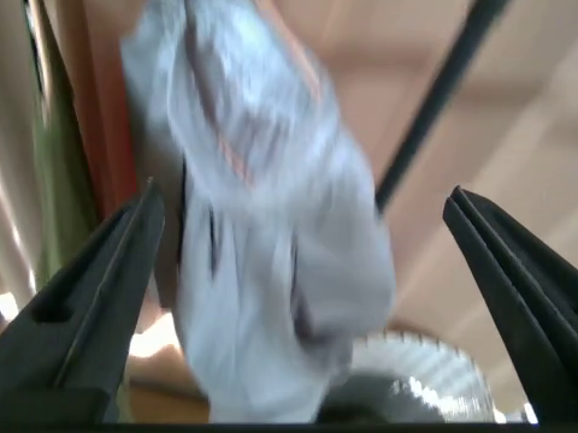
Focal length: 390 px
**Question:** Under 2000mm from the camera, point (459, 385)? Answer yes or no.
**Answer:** yes

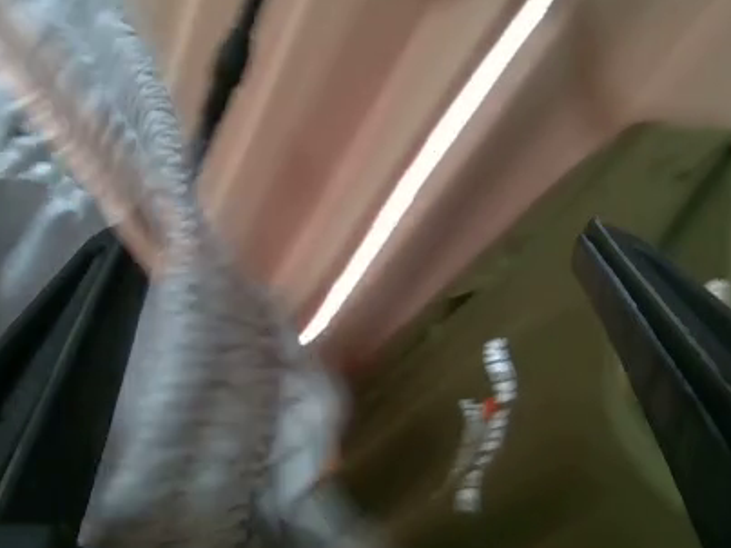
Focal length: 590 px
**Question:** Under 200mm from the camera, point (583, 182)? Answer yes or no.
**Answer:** no

